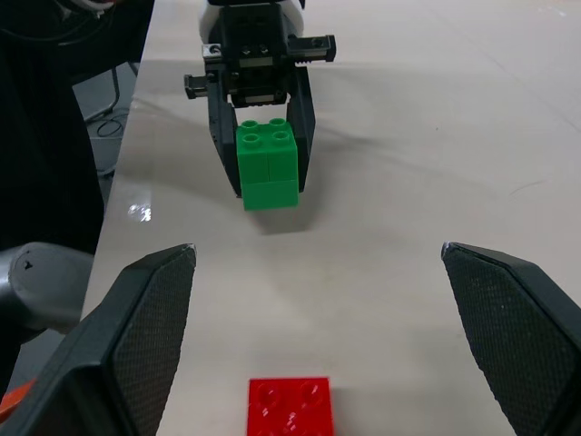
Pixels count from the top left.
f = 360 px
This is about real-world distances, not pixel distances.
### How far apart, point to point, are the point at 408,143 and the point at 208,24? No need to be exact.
~17 centimeters

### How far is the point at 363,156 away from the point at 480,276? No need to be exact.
~19 centimeters

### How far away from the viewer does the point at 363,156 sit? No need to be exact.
~27 centimeters

